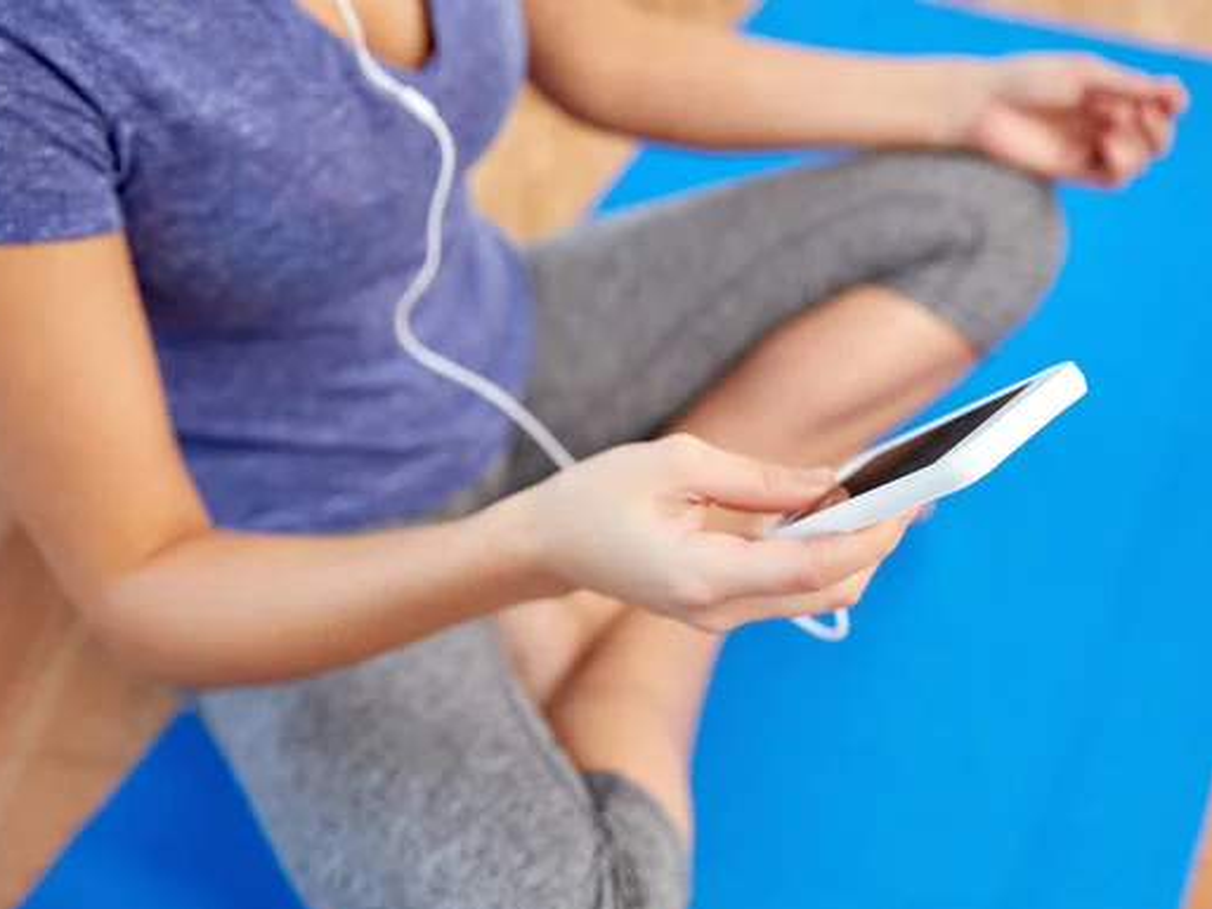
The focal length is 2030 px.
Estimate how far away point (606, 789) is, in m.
0.78
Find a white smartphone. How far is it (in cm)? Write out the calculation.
Location: (936, 456)
Edge pixels: (776, 537), (1083, 378)
Size in the image = √((1083 - 776)² + (537 - 378)²) = 346 px
True size ≈ 10.5 cm
Depth = focal length × true size / size in the image = 2030 × 10.5 / 346 = 61.6 cm
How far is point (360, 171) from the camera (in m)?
0.69
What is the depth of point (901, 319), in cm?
85.4
